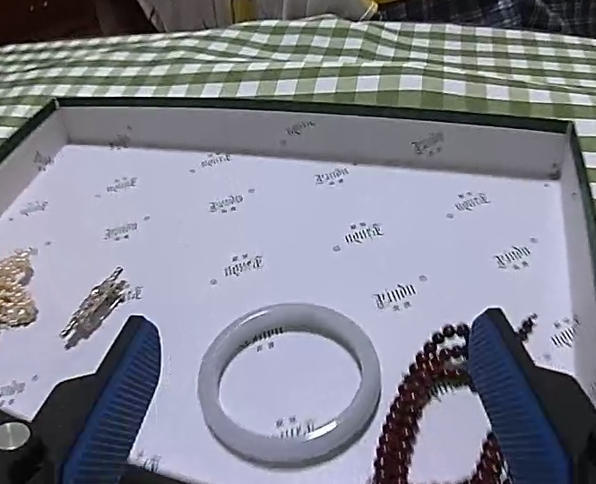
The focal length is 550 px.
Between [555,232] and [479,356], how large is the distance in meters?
0.17

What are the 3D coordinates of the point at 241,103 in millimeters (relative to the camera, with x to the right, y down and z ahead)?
(-33, -80, 312)

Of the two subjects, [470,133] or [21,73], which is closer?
[470,133]

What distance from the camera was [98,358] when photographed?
0.756 feet

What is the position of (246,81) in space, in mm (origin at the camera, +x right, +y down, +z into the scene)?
(-38, -116, 388)

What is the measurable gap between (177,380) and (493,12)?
553 millimetres

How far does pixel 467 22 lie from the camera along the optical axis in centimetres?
57.1

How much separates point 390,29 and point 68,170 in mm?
313

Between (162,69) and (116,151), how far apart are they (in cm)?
11.2

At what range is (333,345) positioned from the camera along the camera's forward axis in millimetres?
224

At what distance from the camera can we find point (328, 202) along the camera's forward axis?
0.29m

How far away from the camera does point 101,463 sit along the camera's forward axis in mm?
80

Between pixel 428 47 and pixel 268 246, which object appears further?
pixel 428 47

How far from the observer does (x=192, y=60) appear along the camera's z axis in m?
0.43

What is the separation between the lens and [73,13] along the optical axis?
6.397 feet

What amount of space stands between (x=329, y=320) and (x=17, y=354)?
0.483ft

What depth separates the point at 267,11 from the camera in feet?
2.07

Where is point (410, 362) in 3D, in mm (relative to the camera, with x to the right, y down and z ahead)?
(44, 48, 212)

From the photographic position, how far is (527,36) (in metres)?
0.46

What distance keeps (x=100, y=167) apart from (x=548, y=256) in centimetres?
26.9

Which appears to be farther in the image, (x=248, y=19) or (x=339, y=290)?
(x=248, y=19)

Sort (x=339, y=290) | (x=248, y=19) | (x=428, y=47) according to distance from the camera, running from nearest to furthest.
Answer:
(x=339, y=290) → (x=428, y=47) → (x=248, y=19)

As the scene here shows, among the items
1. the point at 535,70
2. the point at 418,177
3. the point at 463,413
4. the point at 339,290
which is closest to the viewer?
the point at 463,413
